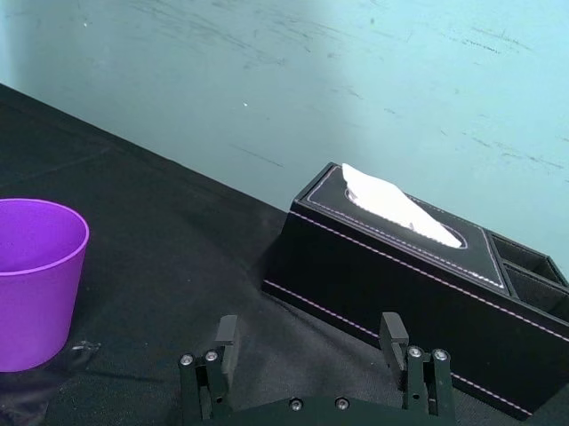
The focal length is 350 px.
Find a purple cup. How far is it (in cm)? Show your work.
Position in the image: (44, 235)
Opposite edges: (44, 201), (44, 361)
Span in the image = 361 − 201 = 160 px
Real span ≈ 9.3 cm
Depth = focal length × real span / span in the image = 350 × 9.3 / 160 = 20.3 cm
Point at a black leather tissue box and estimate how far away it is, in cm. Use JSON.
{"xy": [486, 301], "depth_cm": 24.9}
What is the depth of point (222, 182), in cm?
77.1
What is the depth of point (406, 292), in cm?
26.7
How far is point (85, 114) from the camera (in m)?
0.828
